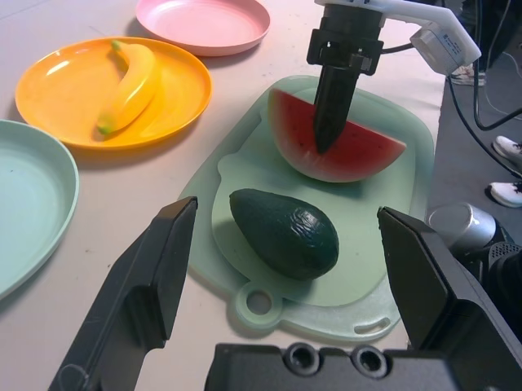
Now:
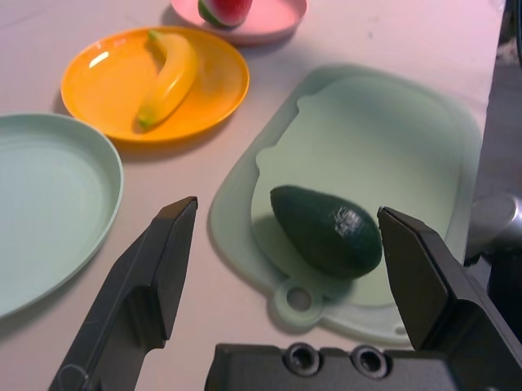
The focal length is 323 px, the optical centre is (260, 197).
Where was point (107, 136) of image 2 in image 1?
[63, 143]
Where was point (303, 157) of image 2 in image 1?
[264, 163]
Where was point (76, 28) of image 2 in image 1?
[35, 36]
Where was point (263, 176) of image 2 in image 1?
[224, 181]
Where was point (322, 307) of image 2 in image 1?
[282, 309]
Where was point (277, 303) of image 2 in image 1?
[237, 307]
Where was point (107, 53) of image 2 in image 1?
[66, 62]
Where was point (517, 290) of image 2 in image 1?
hidden
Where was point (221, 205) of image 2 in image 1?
hidden
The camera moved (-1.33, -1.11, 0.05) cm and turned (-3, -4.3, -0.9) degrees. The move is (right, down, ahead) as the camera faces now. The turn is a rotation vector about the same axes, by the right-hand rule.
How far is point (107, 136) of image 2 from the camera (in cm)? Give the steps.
Same point in image 1: (63, 143)
Lens distortion: small
Corrected for the turn = (63, 143) rotated by (3, 4.3, 0.9) degrees = (94, 125)
Disparity in x = 94 - 107 = -13 px
Pixels from centre = 94 - 260 = -166 px
Depth = (focal length · move right - pixels from centre · move ahead) / disparity = (323 · (-1.33) - (-166) · 0.05) / (-13) = (-429.59 - (-8.3)) / (-13) = -421.29 / (-13) = 32.4 cm
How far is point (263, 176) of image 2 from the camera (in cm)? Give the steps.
Same point in image 1: (224, 181)
Lens distortion: small
Corrected for the turn = (224, 181) rotated by (3, 4.3, 0.9) degrees = (249, 164)
Disparity in x = 249 - 263 = -14 px
Pixels from centre = 249 - 260 = -11 px
Depth = (focal length · move right - pixels from centre · move ahead) / disparity = (323 · (-1.33) - (-11) · 0.05) / (-14) = (-429.59 - (-0.55)) / (-14) = -429.04 / (-14) = 30.6 cm
